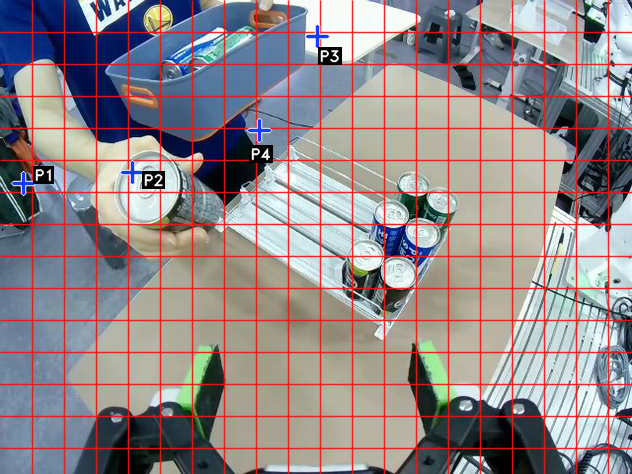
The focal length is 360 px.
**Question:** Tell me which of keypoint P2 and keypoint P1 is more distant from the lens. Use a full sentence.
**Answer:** Of the pair keypoint P2 and keypoint P1, the one farther out is keypoint P1.

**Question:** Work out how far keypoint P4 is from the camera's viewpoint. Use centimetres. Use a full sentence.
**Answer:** The picture puts keypoint P4 at a depth of 218.9 cm.

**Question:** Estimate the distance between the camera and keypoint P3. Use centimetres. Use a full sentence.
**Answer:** The estimated depth of keypoint P3 from the camera is 112.3 cm.

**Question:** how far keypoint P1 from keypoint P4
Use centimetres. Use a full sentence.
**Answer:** Keypoint P4 lies at a distance from keypoint P1 of about 155.5 cm.

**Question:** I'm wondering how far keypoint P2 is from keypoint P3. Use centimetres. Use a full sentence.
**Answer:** A straight line from keypoint P3 to keypoint P2 would be 109.3 cm long.

